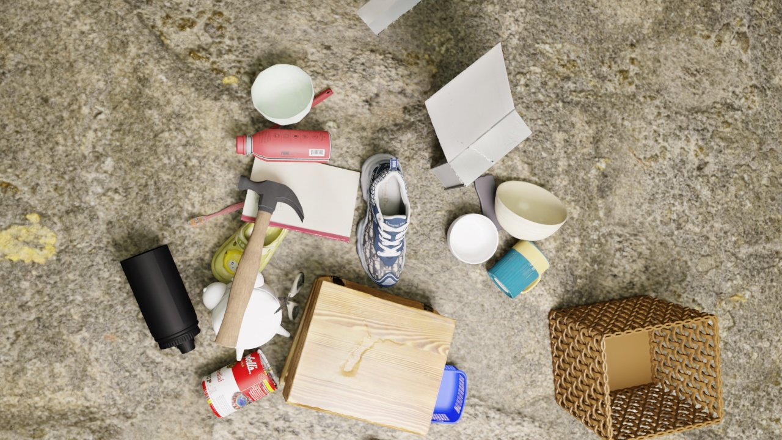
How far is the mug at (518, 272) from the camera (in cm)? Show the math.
Edges: (500, 289), (540, 250)
Actual size across the line of sight: about 11.8 cm
Size in the image = sqrt((540 - 500)^2 + (289 - 250)^2) = 56 px
Focal length: about 560 px
Depth = focal length * actual size / size in the image = 560 * 11.8 / 56 = 118.0 cm
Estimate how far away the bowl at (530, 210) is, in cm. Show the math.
Edges: (494, 210), (567, 210)
Actual size across the line of sight: about 14.9 cm
Size in the image = 567 - 494 = 73 px
Depth = focal length * actual size / size in the image = 560 * 14.9 / 73 = 114.3 cm
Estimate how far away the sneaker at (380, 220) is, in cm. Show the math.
Edges: (388, 154), (378, 285)
Actual size across the line of sight: about 25.6 cm
Size in the image = sqrt((388 - 378)^2 + (285 - 154)^2) = 131 px
Depth = focal length * actual size / size in the image = 560 * 25.6 / 131 = 109.4 cm
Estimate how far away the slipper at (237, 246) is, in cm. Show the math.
Edges: (271, 226), (222, 282)
Actual size across the line of sight: about 14.1 cm
Size in the image = sqrt((271 - 222)^2 + (282 - 226)^2) = 74 px
Depth = focal length * actual size / size in the image = 560 * 14.1 / 74 = 106.7 cm
